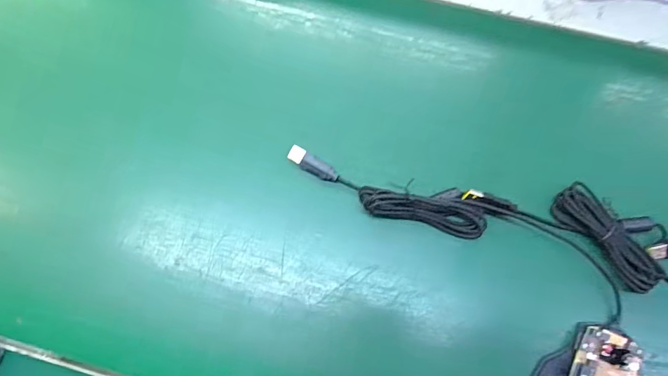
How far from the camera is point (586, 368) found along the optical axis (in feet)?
0.982

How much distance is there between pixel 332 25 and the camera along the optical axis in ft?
1.356

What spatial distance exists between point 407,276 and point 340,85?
0.187 metres

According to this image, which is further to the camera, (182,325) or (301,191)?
(182,325)

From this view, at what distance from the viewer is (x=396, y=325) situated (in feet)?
1.461

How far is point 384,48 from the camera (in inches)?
15.92

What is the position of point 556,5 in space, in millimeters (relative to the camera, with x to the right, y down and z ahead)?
(213, -173, 411)

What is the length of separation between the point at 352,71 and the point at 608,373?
32.8 centimetres

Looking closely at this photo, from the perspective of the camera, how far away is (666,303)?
0.318 metres

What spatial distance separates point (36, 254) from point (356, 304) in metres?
0.339

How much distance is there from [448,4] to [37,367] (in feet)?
1.573

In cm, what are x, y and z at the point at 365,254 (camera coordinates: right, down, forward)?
(2.7, 5.7, 34.7)

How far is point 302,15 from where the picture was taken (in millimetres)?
418

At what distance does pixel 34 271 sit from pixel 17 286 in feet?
0.074

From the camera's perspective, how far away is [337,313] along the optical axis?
335 millimetres

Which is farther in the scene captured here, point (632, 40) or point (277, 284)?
point (632, 40)

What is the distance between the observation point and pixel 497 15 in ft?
1.352

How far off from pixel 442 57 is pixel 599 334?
269 millimetres

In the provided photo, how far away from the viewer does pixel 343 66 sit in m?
0.403

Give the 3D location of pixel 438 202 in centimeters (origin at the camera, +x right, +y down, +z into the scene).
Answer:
(8.6, 1.2, 34.0)
